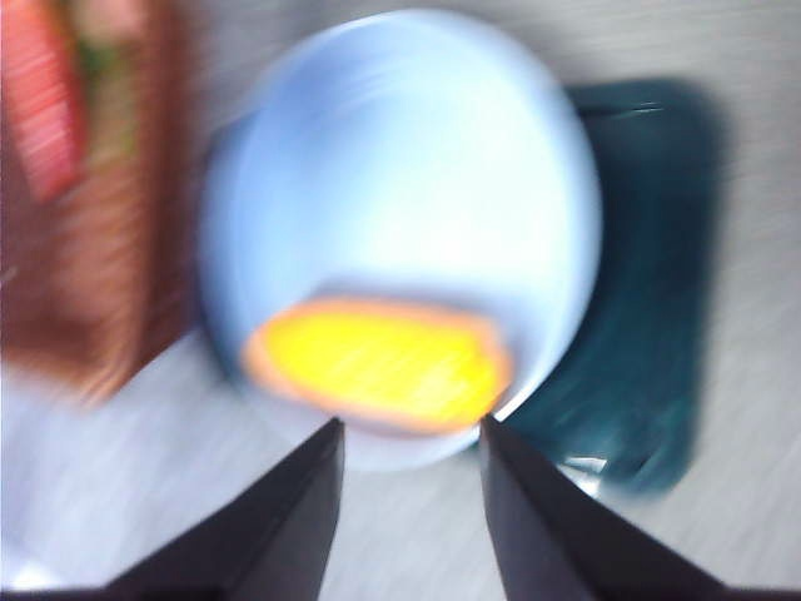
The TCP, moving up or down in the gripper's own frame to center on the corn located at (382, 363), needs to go 3.9 cm down.
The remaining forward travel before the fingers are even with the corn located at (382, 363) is 10.6 cm.
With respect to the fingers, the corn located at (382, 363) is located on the left.
